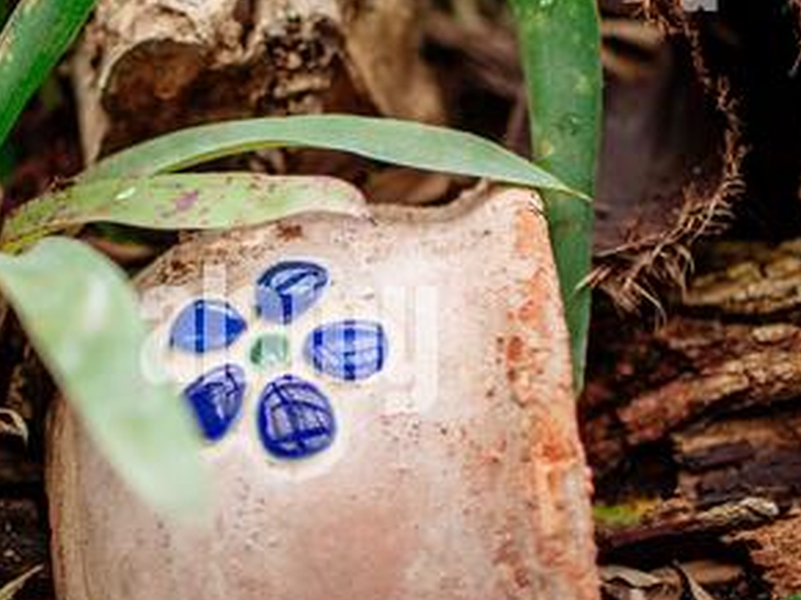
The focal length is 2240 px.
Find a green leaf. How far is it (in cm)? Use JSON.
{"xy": [331, 136], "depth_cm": 58.1}
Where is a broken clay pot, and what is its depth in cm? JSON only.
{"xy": [348, 458], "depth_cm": 54.4}
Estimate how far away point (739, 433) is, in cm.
65.3
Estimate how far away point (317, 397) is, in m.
0.551
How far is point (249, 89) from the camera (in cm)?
70.6
